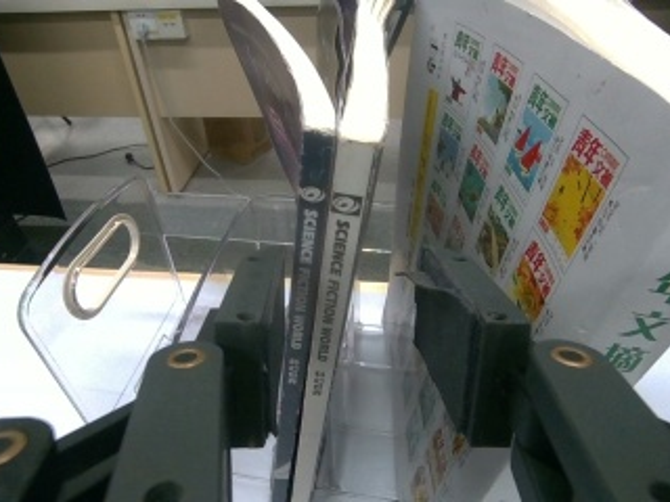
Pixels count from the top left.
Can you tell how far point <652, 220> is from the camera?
Approx. 93 mm
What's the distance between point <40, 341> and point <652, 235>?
Approx. 263 mm
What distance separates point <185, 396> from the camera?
Approx. 58 mm
